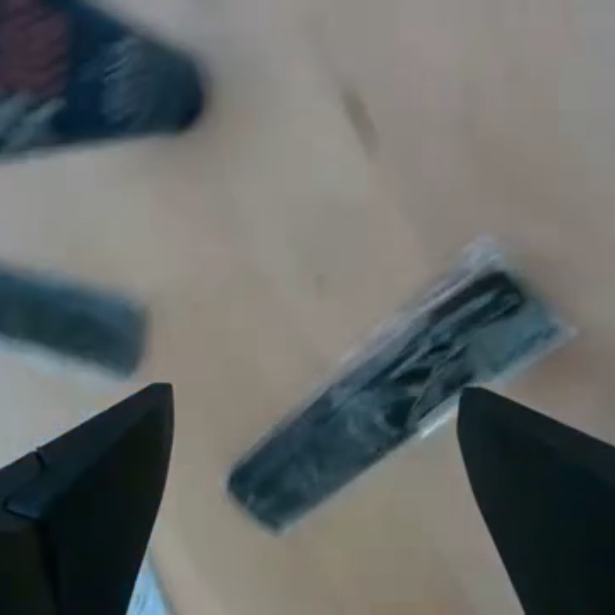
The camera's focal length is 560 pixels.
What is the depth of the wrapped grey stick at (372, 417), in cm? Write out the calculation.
True span ≈ 12.4 cm
Edges: (253, 517), (526, 289)
Apparent span = √((526 − 253)² + (517 − 289)²) = 356 px
Distance = focal length × true span ÷ apparent span = 560 × 12.4 ÷ 356 = 19.5 cm
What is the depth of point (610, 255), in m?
0.152
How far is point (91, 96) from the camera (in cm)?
12.5
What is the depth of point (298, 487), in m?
0.199
